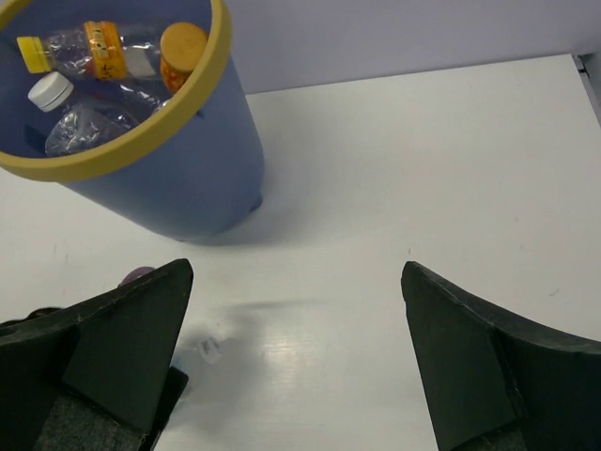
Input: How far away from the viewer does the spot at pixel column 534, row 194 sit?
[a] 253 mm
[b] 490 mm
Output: b
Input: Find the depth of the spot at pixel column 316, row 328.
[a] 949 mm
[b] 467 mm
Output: b
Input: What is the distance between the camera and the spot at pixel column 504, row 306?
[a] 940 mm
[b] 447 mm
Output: b
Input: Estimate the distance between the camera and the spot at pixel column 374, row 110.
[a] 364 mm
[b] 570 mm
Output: b
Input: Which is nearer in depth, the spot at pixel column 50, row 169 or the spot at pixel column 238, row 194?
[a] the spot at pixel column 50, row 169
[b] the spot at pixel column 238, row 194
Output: a
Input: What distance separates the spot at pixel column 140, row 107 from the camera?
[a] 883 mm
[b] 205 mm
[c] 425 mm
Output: c
